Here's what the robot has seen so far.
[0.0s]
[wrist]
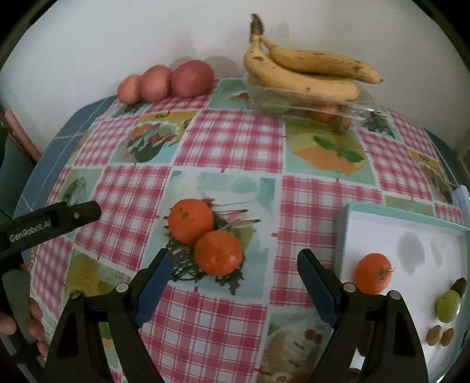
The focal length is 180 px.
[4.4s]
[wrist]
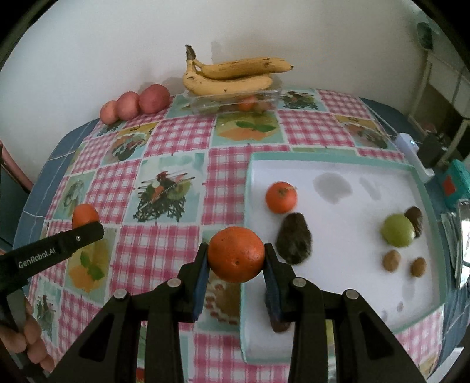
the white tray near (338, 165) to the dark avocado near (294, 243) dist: 143 millimetres
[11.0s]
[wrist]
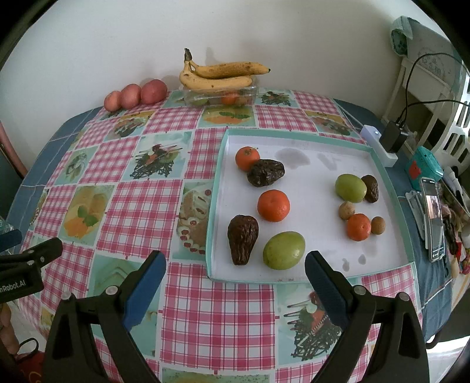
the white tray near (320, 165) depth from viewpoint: 272 millimetres
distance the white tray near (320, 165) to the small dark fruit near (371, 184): 92 millimetres
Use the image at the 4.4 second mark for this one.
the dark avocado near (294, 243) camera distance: 154 millimetres
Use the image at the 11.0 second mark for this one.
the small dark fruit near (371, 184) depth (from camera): 219 millimetres
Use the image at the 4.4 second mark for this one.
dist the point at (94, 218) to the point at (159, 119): 293 millimetres
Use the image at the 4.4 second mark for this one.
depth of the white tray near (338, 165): 219 millimetres
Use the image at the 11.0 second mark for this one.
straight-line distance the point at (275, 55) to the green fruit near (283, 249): 506 millimetres
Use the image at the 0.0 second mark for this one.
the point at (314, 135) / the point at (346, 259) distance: 153 millimetres
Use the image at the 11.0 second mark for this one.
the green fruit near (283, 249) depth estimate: 169 millimetres
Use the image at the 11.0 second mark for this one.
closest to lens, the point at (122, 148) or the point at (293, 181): the point at (293, 181)
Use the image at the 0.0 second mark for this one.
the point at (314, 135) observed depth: 204 millimetres
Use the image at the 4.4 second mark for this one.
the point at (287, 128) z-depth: 275 millimetres
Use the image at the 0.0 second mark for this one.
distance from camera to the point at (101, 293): 135 millimetres
